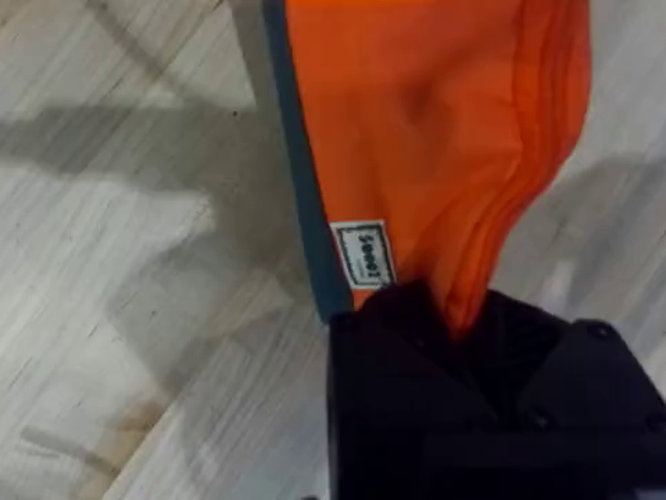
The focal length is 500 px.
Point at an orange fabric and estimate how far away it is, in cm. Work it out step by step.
Location: (446, 81)
Endpoints: (315, 168), (557, 168)
Size in the image = 557 - 315 = 242 px
True size ≈ 7.9 cm
Distance = focal length × true size / size in the image = 500 × 7.9 / 242 = 16.3 cm
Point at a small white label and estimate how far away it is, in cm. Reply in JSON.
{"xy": [362, 240], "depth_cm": 18.6}
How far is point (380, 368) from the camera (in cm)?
14.1
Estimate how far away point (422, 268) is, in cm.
17.6
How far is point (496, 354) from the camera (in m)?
0.153
